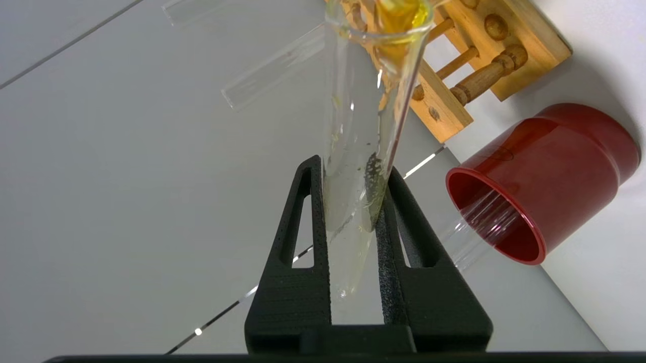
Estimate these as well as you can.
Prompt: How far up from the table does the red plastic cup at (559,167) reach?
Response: approximately 9.0 centimetres

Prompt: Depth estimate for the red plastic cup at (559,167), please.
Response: approximately 19.5 centimetres

